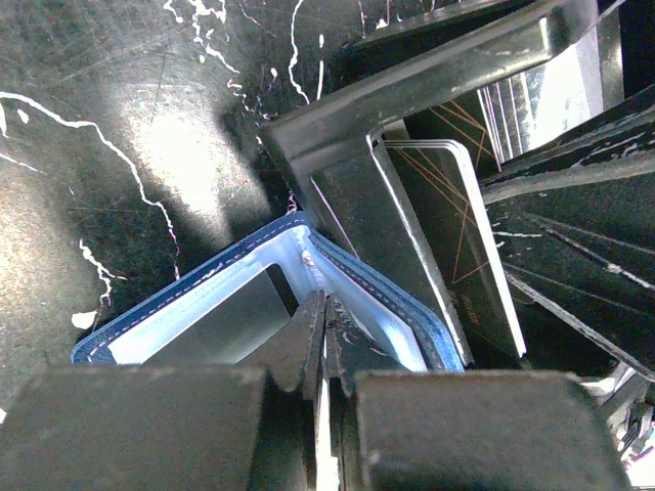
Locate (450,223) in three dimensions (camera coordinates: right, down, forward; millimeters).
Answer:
(33, -7, 108)

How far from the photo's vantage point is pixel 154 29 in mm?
105

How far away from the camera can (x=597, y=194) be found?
3.53 inches

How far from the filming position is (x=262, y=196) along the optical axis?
5.25 inches

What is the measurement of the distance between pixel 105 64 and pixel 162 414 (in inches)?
4.06

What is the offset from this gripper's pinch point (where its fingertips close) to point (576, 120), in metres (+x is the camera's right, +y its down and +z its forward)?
(0.117, -0.079, 0.035)

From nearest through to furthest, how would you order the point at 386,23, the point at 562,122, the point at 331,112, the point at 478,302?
the point at 331,112
the point at 478,302
the point at 386,23
the point at 562,122

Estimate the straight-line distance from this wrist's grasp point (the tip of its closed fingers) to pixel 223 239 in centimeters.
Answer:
4.4

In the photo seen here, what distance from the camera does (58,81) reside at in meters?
0.098

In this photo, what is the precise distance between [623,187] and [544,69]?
0.102m

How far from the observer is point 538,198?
0.331 ft

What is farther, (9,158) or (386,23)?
(386,23)

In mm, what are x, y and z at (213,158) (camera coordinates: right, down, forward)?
(-35, -28, 122)

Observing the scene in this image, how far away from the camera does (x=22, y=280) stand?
10.4cm

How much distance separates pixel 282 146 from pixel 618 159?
7.6 cm

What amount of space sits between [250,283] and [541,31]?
0.343 ft

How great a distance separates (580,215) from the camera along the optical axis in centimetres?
9.6

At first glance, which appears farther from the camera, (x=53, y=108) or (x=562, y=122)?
(x=562, y=122)

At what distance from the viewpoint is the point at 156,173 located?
4.51 inches

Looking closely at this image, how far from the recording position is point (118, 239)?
11.4 centimetres

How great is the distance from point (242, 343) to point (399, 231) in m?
0.073

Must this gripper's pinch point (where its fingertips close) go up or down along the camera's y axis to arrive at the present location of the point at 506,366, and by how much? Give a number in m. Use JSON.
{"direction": "down", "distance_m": 0.019}

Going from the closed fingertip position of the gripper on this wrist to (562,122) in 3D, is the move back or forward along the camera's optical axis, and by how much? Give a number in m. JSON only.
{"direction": "forward", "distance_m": 0.030}

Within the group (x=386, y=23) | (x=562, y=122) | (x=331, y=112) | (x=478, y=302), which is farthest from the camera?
(x=562, y=122)

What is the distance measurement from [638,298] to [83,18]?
0.153 meters

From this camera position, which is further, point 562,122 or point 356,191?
point 562,122

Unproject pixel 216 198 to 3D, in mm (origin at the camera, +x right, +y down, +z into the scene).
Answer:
(-35, -16, 126)
